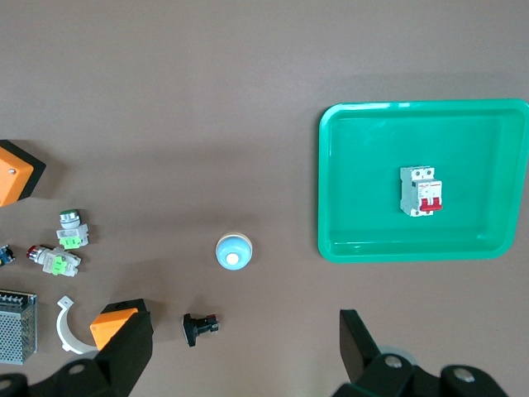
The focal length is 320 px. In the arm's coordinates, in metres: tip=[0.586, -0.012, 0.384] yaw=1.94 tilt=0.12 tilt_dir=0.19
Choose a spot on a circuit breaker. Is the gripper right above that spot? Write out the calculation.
Circuit breaker: at (421, 198)
Spot straight below the gripper: (262, 182)
Gap right in the image ≈ 0.241 m
Gap up in the image ≈ -0.015 m
Image right, in the arm's axes = (cos(yaw), sin(yaw)) = (cos(1.94), sin(1.94)) = (-0.361, 0.933)
Image up, in the arm's axes = (-sin(yaw), cos(yaw)) = (-0.933, -0.361)
Move = gap right × image right + gap up × image up = 0.241 × (-0.361, 0.933) + (-0.015) × (-0.933, -0.361) = (-0.073, 0.230) m
New position = tip + move = (0.586, -0.012) + (-0.073, 0.230) = (0.513, 0.218) m
Distance to move = √((-0.073)² + 0.230²) = 0.241 m
Lined up (within 0.02 m)? 0.241 ≥ 0.02, so no
